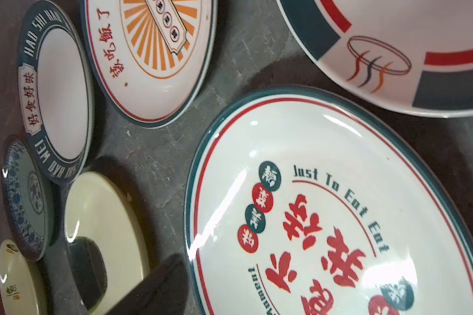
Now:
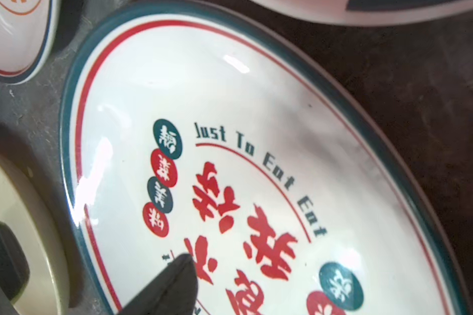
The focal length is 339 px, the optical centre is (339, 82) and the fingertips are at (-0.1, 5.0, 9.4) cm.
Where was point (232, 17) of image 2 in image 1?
[339, 102]
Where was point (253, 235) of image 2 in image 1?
[330, 251]
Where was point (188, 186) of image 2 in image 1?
[281, 212]
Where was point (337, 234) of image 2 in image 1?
[397, 250]
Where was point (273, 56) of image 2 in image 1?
[367, 129]
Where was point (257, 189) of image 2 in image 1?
[338, 216]
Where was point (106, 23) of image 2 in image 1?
[248, 97]
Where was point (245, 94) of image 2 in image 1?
[339, 148]
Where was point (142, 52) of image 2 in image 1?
[268, 116]
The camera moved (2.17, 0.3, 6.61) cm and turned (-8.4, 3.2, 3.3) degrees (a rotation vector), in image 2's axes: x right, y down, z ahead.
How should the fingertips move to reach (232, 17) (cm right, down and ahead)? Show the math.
In image 1: (339, 102)
Lens distortion: small
Corrected for the turn = (339, 102) rotated by (8.4, -3.2, -3.3) degrees = (320, 53)
Parallax in x = 320 − 232 = 88 px
Pixels from centre = 320 − 339 = -19 px
Depth = (focal length × move right − pixels from centre × move ahead) ÷ parallax = (339 × 2.17 − (-19) × 6.61) ÷ 88 = (735.63 − (-125.59)) ÷ 88 = 861.22 ÷ 88 = 9.8 cm
Right of the camera = (x − centre x) × depth ÷ focal length = (232 − 339) × 9.8 ÷ 339 = -3.1 cm
Down from the camera = (y − centre y) × depth ÷ focal length = (17 − 82) × 9.8 ÷ 339 = -1.9 cm
From the fingertips = (right, down, depth) − fingertips = (-3.1, -1.9, 9.8) − (-0.1, 5.0, 9.4) = (-3.0, -6.9, 0.4) cm
Between the fingers? no
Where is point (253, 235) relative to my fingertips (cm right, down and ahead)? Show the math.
In image 1: (330, 251)
Lens distortion: small
Corrected for the turn = (330, 251) rotated by (8.4, -3.2, -3.3) degrees = (320, 194)
Parallax in x = 320 − 253 = 67 px
Pixels from centre = 320 − 339 = -19 px
Depth = (focal length × move right − pixels from centre × move ahead) ÷ parallax = (339 × 2.17 − (-19) × 6.61) ÷ 67 = (735.63 − (-125.59)) ÷ 67 = 861.22 ÷ 67 = 12.9 cm
Right of the camera ≈ -3.3 cm
Down from the camera ≈ 5.5 cm
From the fingertips = (right, down, depth) − fingertips = (-3.3, 5.5, 12.9) − (-0.1, 5.0, 9.4) = (-3.2, 0.5, 3.5) cm
Between the fingers? no
